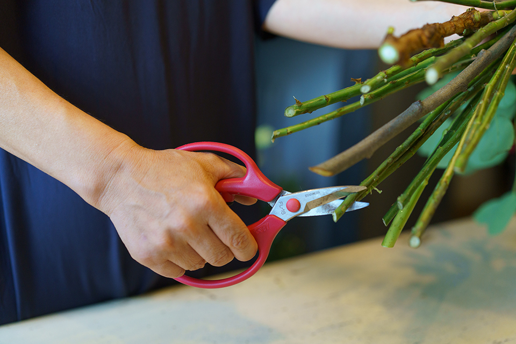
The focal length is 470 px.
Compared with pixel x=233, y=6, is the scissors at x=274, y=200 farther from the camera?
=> no
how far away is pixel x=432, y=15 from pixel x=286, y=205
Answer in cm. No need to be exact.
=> roughly 23 cm
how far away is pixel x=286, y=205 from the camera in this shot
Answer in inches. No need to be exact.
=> roughly 14 in
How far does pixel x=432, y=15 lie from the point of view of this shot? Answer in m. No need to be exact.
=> roughly 0.43 m
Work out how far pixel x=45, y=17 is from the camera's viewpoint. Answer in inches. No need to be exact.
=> roughly 15 in
